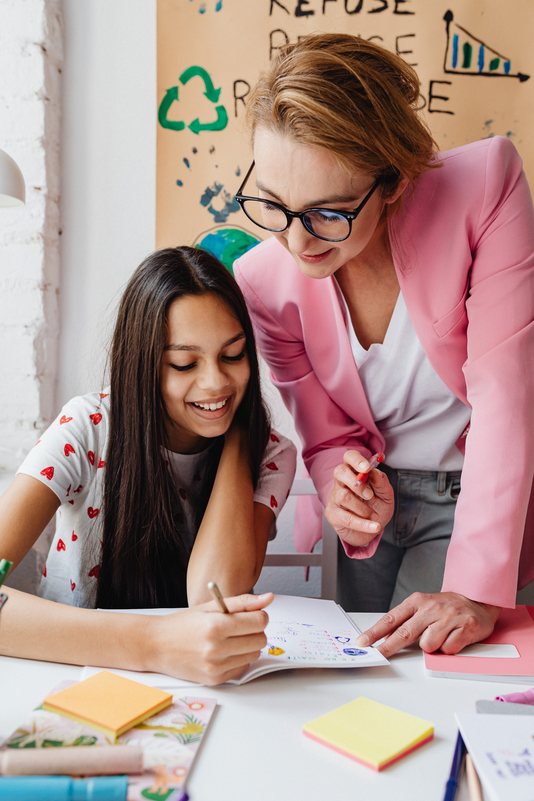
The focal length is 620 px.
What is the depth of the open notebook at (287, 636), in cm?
76.6
